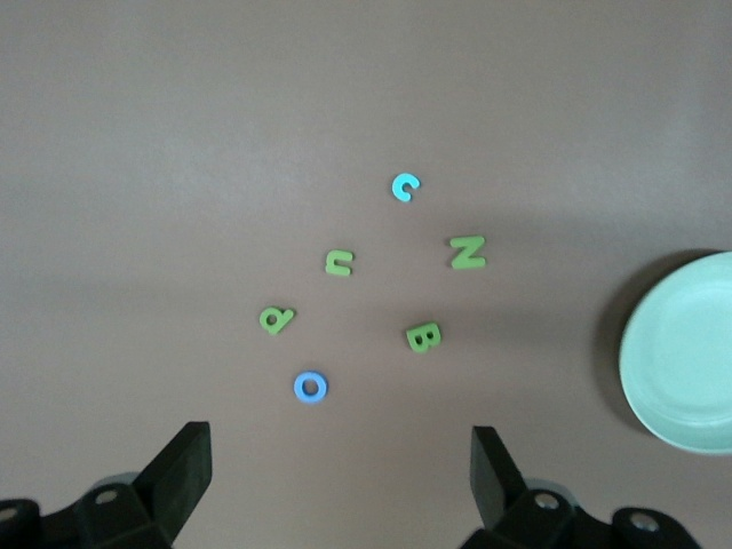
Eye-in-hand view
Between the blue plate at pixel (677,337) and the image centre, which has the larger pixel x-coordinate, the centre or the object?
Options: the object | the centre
the object

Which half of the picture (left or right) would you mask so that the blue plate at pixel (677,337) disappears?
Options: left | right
right

